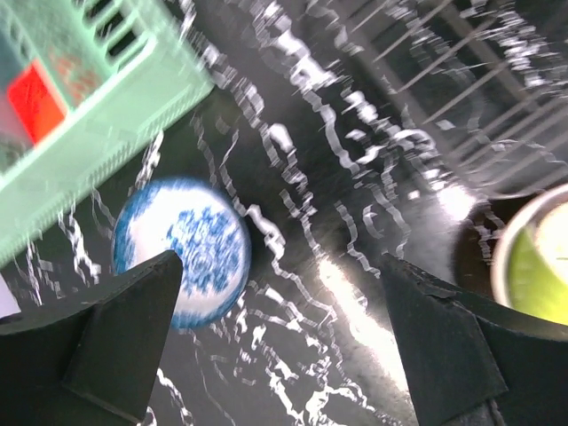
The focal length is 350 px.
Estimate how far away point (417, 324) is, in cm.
11.0
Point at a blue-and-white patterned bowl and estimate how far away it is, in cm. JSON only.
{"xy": [180, 215], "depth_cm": 30.1}
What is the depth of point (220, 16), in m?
0.310
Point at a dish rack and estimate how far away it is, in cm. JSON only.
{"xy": [101, 74], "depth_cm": 32.2}
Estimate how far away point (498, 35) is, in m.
0.258
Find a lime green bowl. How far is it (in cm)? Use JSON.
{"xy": [525, 284], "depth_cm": 19.4}
